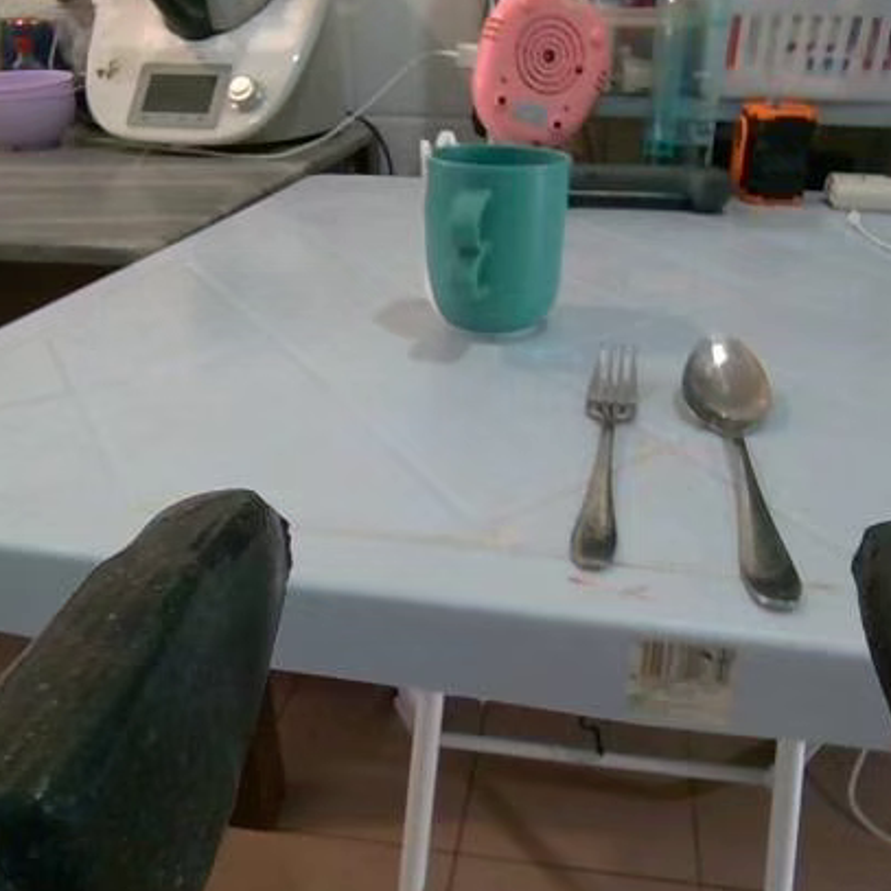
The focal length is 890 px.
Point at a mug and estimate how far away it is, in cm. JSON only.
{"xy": [493, 200], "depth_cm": 44.5}
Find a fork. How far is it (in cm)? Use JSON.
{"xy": [611, 401], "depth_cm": 42.1}
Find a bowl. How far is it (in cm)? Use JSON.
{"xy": [12, 112], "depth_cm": 105.5}
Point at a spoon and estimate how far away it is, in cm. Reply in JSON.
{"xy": [727, 392], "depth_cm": 40.7}
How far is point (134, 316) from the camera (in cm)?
53.3
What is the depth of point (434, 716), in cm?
82.4
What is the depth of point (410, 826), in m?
0.836
